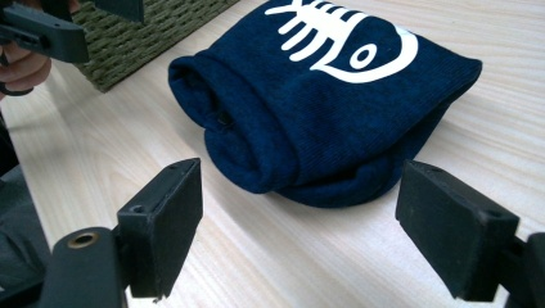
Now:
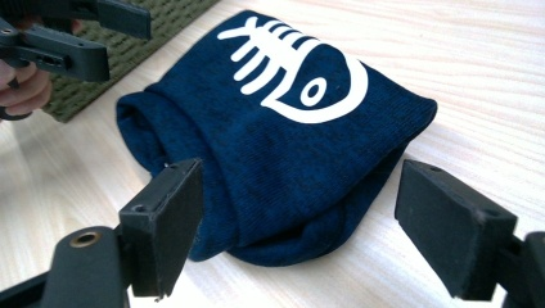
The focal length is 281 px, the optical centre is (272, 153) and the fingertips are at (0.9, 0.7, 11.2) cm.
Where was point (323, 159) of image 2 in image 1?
[375, 110]
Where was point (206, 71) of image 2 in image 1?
[254, 41]
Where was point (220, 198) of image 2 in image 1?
[280, 140]
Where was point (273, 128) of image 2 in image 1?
[325, 86]
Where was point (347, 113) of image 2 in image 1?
[399, 71]
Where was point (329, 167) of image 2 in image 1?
[382, 116]
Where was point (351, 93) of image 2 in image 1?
[402, 53]
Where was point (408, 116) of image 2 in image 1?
[458, 70]
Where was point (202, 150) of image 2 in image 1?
[258, 103]
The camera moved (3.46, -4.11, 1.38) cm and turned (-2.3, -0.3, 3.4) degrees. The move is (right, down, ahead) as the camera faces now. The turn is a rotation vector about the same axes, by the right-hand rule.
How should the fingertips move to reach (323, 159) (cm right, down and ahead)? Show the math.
Same point in image 1: (375, 110)
Lens distortion: small
Without the rotation = (375, 110) rotated by (2.3, 0.3, -3.4) degrees = (374, 92)
Disparity in y = 92 - 159 = -67 px
Pixels from centre = 92 - 153 = -61 px
Depth = (focal length · move down - pixels from centre · move ahead) / disparity = (281 · (-4.11) - (-61) · 1.38) / (-67) = (-1154.91 - (-84.18)) / (-67) = -1070.73 / (-67) = 16.0 cm
Right of the camera = (x - centre x) · depth / focal length = (323 - 272) · 16.0 / 281 = 2.9 cm
Down from the camera = (y - centre y) · depth / focal length = (159 - 153) · 16.0 / 281 = 0.3 cm
Offset = (right, down, depth) - fingertips = (2.9, 0.3, 16.0) - (0.9, 0.7, 11.2) = (2.0, -0.4, 4.8) cm
Is that point where the fingertips would close? no
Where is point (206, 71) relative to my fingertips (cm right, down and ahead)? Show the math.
Same point in image 1: (254, 41)
Lens distortion: small
Without the rotation = (254, 41) rotated by (2.3, 0.3, -3.4) degrees = (248, 29)
Disparity in x = 248 - 206 = 42 px
Pixels from centre = 248 - 272 = -24 px
Depth = (focal length · move right - pixels from centre · move ahead) / disparity = (281 · 3.46 - (-24) · 1.38) / 42 = (972.26 - (-33.12)) / 42 = 1005.38 / 42 = 23.9 cm
Right of the camera = (x - centre x) · depth / focal length = (206 - 272) · 23.9 / 281 = -5.6 cm
Down from the camera = (y - centre y) · depth / focal length = (71 - 153) · 23.9 / 281 = -7.0 cm
Offset = (right, down, depth) - fingertips = (-5.6, -7.0, 23.9) - (0.9, 0.7, 11.2) = (-6.5, -7.7, 12.7) cm
Is that point where the fingertips would close? no
